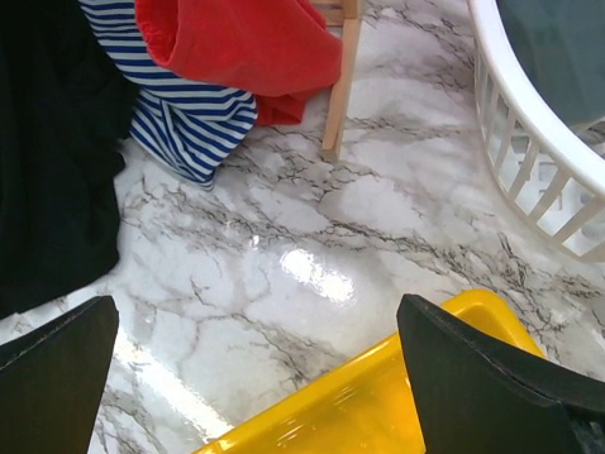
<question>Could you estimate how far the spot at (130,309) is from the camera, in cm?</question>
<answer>41.3</answer>
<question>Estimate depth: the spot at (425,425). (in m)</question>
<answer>0.124</answer>
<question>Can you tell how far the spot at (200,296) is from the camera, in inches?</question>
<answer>15.9</answer>
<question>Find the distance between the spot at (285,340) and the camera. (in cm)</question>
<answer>38.1</answer>
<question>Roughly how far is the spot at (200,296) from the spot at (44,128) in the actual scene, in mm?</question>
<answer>197</answer>
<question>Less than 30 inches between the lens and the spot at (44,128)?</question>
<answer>Yes</answer>
